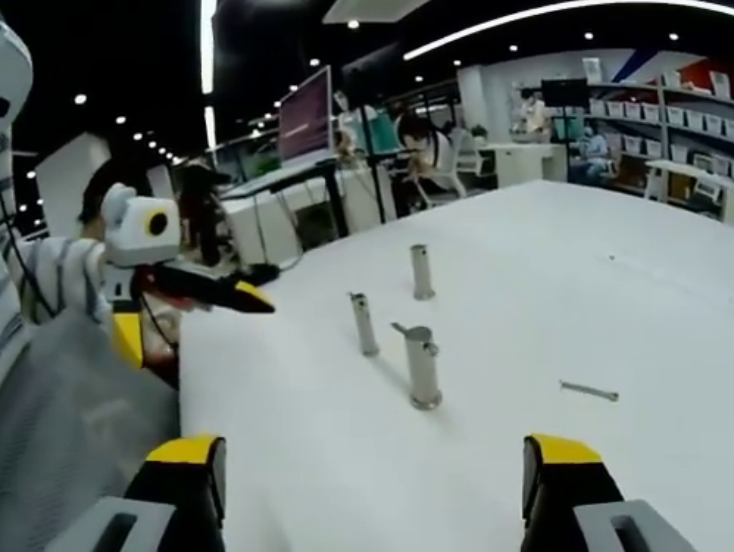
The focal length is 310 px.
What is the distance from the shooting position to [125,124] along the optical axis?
3412mm

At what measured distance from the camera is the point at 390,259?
1.695 ft

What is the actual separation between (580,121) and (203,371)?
4841 millimetres

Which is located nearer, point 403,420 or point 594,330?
point 403,420

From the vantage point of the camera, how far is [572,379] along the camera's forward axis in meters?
0.206

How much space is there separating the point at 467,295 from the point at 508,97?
5.837 metres

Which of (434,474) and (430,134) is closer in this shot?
(434,474)

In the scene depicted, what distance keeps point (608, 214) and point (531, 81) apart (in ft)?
17.604

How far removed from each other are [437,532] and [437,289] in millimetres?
296

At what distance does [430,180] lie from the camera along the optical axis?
2.345 metres

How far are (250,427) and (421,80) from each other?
628.7cm

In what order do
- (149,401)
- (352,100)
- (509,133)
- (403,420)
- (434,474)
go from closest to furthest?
1. (434,474)
2. (403,420)
3. (149,401)
4. (352,100)
5. (509,133)

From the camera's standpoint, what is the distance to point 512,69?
428.3cm

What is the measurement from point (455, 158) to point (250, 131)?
424.2 cm

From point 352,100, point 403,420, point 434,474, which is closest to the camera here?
point 434,474

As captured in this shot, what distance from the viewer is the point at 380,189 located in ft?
6.810

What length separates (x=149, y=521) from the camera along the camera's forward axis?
60 millimetres

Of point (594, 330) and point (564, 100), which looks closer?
point (594, 330)

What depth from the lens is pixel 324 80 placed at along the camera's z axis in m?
0.659

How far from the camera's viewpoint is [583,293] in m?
0.310

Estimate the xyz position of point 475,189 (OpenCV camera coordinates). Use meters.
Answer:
(1.320, -1.076, 3.549)

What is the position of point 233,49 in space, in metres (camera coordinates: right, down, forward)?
(-1.707, -2.997, 2.984)

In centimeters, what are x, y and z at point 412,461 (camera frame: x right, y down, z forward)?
(3.1, 12.2, 17.9)
